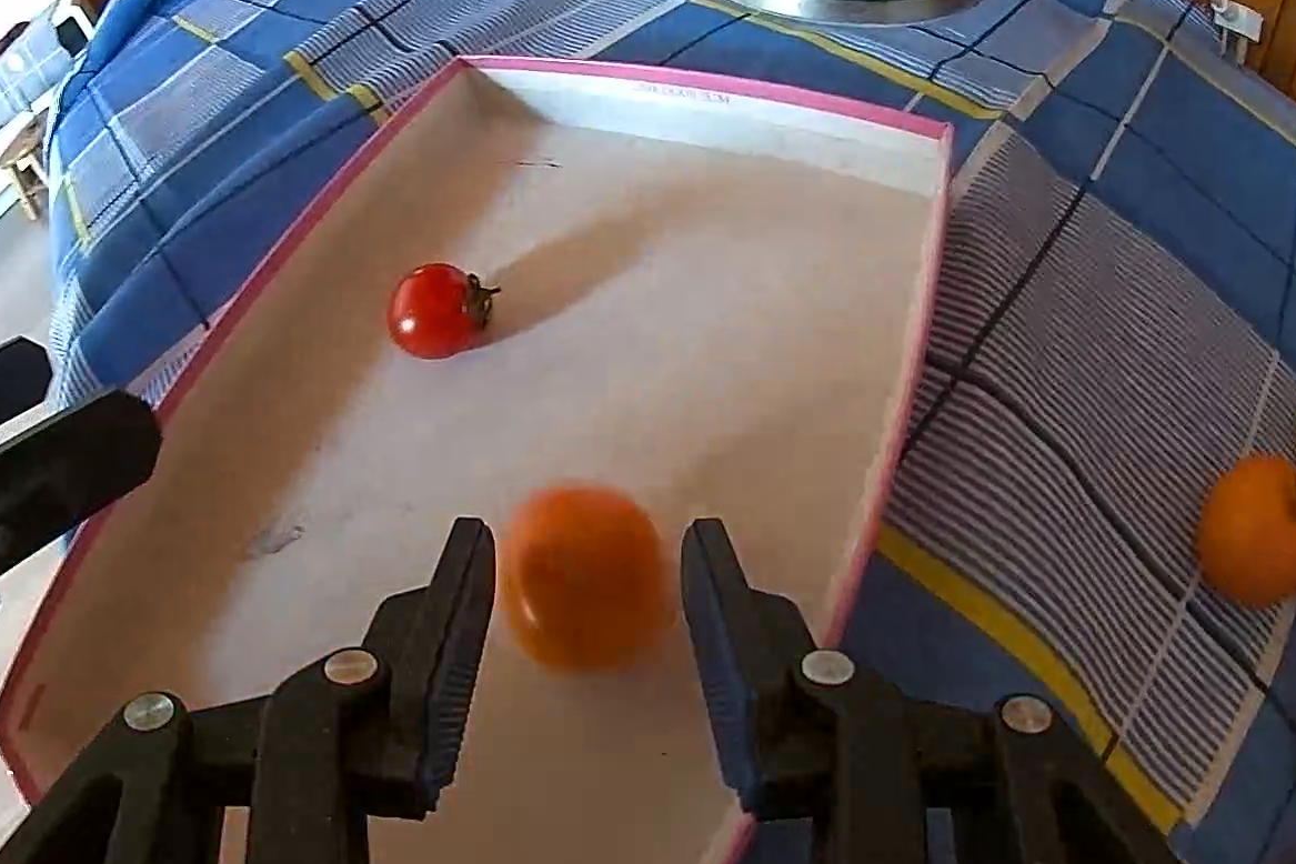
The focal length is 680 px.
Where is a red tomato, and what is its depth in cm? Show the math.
Position in the image: (442, 304)
Edges: (420, 356), (456, 268)
Apparent span = sqrt((456 - 420)**2 + (356 - 268)**2) = 95 px
True span ~ 2.7 cm
Distance from the camera = focal length * true span / apparent span = 680 * 2.7 / 95 = 19.3 cm
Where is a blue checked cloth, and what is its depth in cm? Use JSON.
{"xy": [1169, 259], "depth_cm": 16.6}
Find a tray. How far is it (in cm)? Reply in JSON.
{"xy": [713, 259], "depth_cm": 20.1}
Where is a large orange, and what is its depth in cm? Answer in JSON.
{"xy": [584, 575], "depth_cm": 12.7}
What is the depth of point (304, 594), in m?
0.166
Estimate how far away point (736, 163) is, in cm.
22.0
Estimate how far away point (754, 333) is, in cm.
18.3
